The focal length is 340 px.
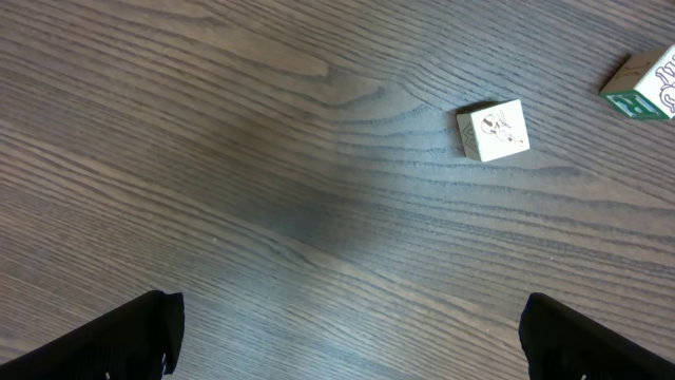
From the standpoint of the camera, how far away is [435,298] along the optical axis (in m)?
0.256

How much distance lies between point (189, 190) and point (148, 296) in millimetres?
171

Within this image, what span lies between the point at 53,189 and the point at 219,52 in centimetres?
16.0

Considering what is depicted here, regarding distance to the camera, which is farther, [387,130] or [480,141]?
[387,130]

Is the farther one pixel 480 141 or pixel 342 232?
pixel 342 232

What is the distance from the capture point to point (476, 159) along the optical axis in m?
0.217

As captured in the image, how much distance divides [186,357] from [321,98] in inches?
8.96

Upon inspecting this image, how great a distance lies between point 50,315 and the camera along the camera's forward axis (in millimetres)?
268

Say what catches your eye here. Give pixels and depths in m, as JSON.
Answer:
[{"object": "lone cream cube", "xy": [493, 131], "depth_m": 0.203}]

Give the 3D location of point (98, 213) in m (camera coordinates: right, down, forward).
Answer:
(-0.178, 0.017, 0.251)

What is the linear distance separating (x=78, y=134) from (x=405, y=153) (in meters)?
0.231

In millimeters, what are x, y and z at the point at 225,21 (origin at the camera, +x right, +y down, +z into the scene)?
(-75, -112, 224)

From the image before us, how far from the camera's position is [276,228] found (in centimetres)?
24.9

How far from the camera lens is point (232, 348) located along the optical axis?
26.9 centimetres

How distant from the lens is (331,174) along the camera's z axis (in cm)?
24.1

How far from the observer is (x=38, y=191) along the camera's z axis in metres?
0.249

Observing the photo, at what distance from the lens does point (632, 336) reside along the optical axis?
0.257m

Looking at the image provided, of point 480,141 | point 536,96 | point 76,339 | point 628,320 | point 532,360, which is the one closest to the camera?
point 76,339
